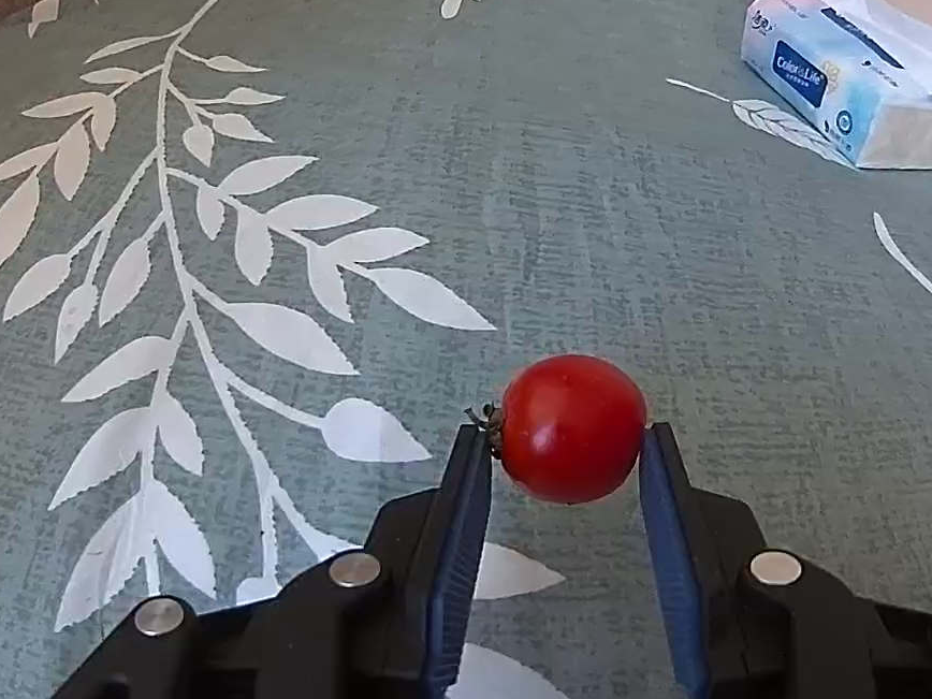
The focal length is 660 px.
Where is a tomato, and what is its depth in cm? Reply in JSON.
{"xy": [572, 428], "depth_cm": 11.3}
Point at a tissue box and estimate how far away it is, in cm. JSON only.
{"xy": [857, 83], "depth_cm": 30.4}
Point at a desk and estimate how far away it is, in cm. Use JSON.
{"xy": [465, 169], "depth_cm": 24.8}
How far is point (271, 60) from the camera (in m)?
0.279
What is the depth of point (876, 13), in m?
0.342
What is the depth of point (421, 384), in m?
0.175
